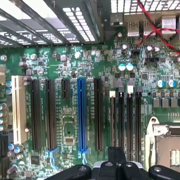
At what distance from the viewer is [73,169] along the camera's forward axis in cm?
9.1

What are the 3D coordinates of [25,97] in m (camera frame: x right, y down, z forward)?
(-0.084, 0.010, 0.219)

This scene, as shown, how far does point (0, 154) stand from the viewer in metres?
0.211

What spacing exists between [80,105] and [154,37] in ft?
0.400

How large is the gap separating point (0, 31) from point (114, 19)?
0.115 metres

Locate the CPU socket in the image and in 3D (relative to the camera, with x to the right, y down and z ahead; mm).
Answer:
(176, 150), at (107, 75, 189)

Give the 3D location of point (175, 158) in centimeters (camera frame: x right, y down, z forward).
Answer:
(10.5, 8.5, 18.9)

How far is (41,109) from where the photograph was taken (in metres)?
0.217

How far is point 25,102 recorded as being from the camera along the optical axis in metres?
0.218

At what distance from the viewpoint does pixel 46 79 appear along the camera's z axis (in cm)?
20.4

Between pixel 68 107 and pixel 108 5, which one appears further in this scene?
pixel 68 107

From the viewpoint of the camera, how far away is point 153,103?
18.9 cm

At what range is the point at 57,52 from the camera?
212 mm

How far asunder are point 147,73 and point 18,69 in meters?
0.167

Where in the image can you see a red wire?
(170, 45)

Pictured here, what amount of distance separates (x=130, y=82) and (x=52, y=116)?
0.348 ft

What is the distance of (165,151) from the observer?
19.1cm

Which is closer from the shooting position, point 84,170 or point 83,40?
point 84,170

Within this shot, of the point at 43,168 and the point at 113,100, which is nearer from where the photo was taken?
the point at 113,100
